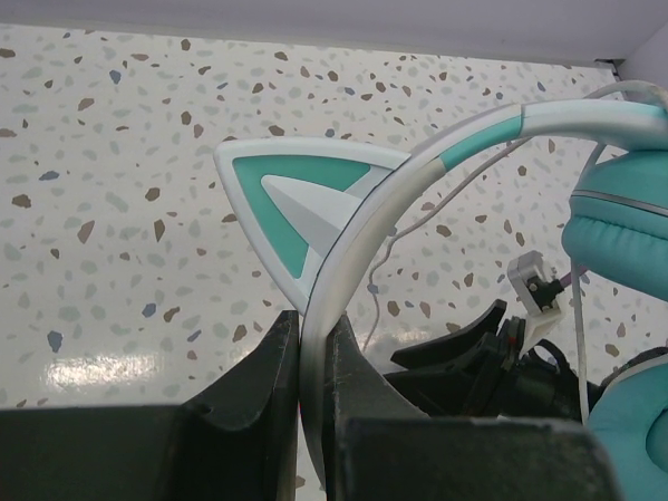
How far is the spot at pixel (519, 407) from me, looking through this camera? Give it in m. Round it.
0.34 m.

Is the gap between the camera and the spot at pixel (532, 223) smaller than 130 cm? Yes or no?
Yes.

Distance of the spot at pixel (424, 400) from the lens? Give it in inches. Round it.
15 in.

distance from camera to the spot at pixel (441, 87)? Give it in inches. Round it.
26 in.

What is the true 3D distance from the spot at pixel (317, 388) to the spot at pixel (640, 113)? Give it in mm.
111 mm.

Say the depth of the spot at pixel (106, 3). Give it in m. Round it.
0.56 m.

